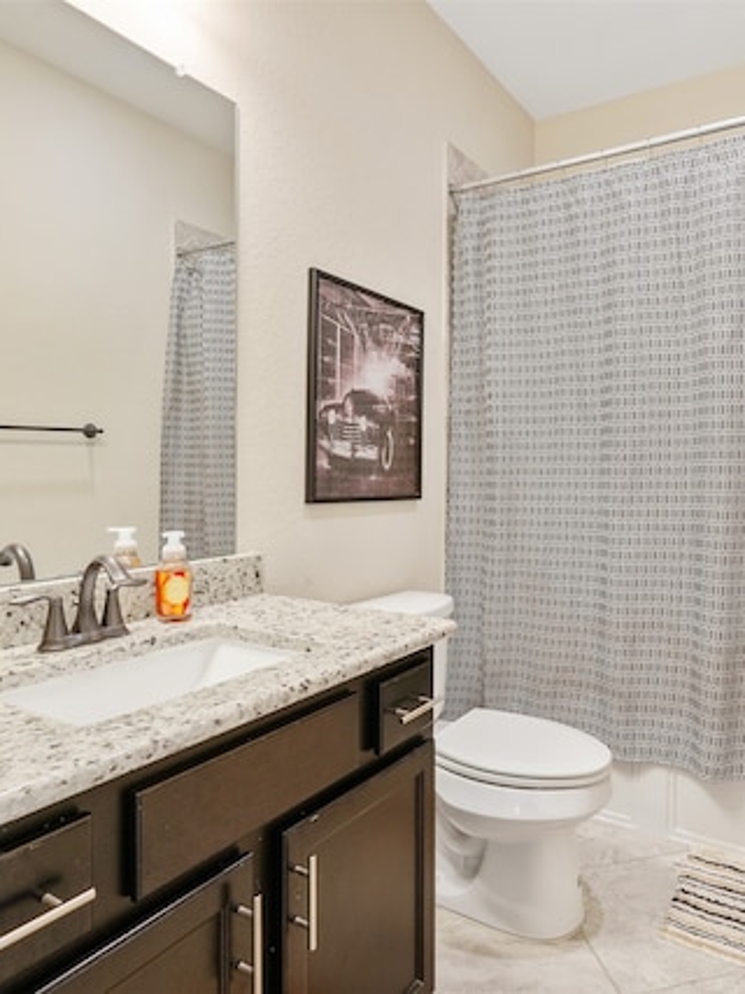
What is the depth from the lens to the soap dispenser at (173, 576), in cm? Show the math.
Opposite edges: (173, 530), (173, 622)
Physical size across the view ~ 18.8 cm
Size in the image = 622 - 530 = 92 px
Focal length ~ 660 px
Depth = focal length * physical size / size in the image = 660 * 18.8 / 92 = 134.9 cm
